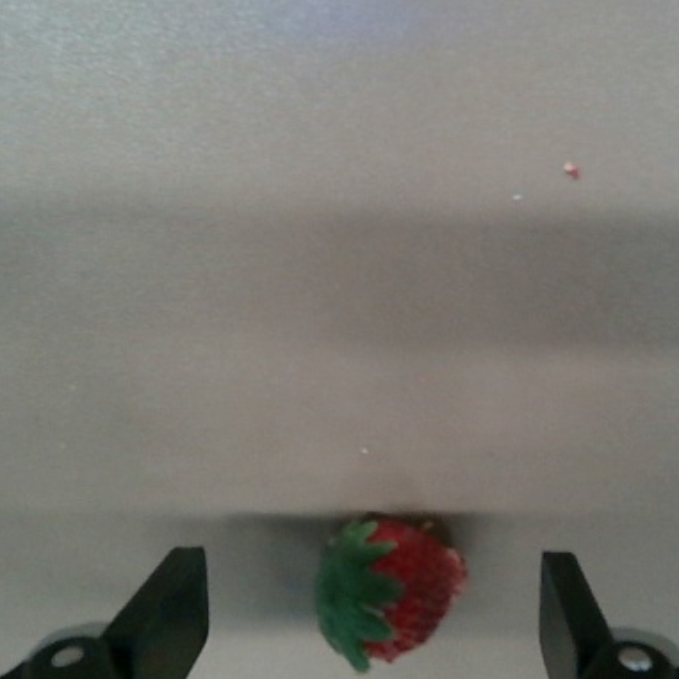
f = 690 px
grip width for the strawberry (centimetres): 3.0
